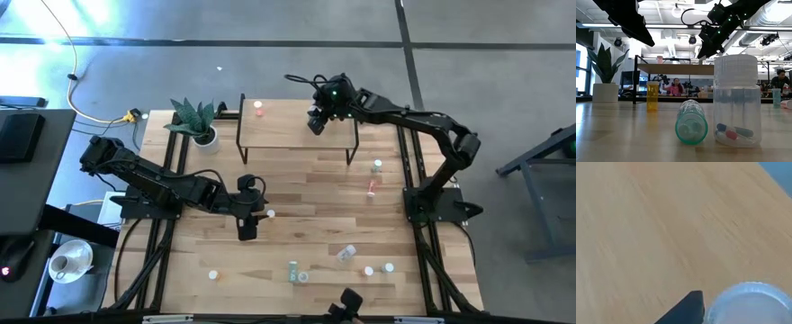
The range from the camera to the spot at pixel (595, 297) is 7 inches.
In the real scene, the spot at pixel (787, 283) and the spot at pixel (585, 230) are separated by 5 inches, point to point.
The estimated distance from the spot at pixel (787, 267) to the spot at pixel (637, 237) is 3 inches.
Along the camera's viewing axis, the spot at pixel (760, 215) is 7 inches out.
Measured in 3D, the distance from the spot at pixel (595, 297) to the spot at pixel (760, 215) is 4 inches.
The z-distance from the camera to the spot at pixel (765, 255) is 7 inches.
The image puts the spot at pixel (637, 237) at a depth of 7 inches.
